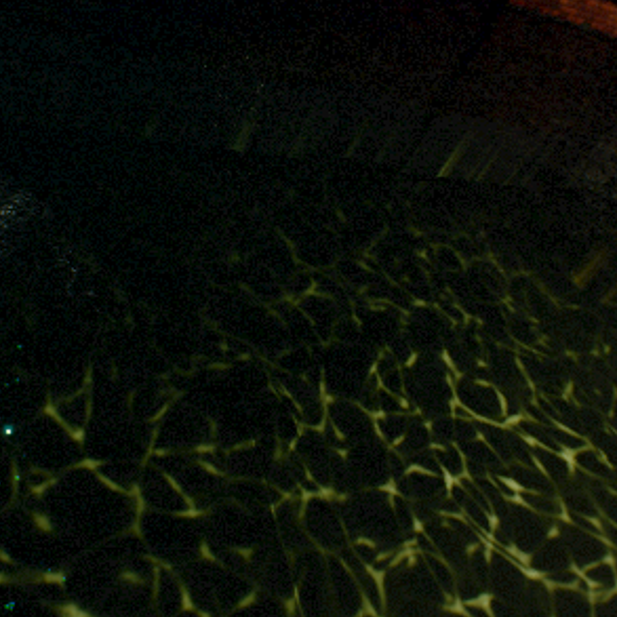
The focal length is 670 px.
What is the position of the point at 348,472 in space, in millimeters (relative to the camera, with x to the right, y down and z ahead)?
(431, 1731, 8024)

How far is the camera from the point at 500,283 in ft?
36.7

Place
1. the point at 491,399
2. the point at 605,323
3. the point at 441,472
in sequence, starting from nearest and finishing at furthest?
the point at 441,472
the point at 491,399
the point at 605,323

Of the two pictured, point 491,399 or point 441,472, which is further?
point 491,399

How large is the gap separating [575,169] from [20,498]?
35.1ft

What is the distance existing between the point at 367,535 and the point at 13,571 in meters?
3.44

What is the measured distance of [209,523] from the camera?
6.88m

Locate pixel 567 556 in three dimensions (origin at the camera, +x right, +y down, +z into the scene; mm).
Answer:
(2972, 2741, 8603)

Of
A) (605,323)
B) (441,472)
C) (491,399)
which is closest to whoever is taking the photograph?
(441,472)

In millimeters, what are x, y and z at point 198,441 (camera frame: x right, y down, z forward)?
(-1145, 1296, 7352)

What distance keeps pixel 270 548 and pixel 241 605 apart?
571 mm

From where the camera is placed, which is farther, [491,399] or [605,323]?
[605,323]

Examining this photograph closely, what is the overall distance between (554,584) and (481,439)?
5.67 ft

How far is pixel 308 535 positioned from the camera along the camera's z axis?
716 cm

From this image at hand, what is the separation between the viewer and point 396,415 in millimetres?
8881

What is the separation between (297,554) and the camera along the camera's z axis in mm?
6989

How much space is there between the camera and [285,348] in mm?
8587

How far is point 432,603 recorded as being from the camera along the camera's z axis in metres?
7.49

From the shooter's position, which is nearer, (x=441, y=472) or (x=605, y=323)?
(x=441, y=472)

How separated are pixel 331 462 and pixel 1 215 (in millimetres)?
4656

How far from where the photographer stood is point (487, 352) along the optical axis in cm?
1019

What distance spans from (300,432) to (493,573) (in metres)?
2.53

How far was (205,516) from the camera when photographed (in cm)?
691
